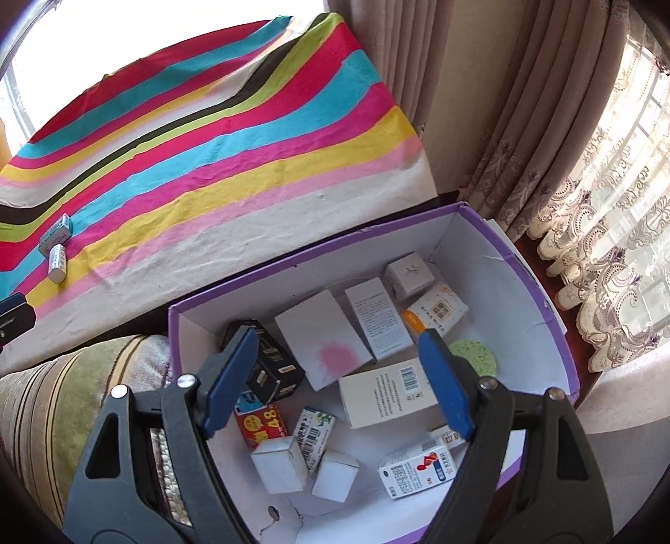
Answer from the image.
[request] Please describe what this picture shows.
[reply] A gripper with blue-tipped fingers is positioned over an open white bin with purple edges that holds an assortment of small boxes, beside a surface covered with a multicolored striped cloth and near curtained windows.
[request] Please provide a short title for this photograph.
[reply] Robotic Gripper Above Assorted Packages
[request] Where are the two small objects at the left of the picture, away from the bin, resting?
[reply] On the striped cloth
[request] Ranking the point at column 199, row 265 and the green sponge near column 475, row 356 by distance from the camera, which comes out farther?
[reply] green sponge near column 475, row 356
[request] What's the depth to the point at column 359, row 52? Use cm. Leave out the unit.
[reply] 26.6
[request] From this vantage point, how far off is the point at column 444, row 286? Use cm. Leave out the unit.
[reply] 28.6
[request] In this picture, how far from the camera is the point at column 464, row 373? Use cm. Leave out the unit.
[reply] 7.7
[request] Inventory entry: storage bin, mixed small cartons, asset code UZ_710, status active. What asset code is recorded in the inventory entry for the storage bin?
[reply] The recorded asset code is UZ_710.
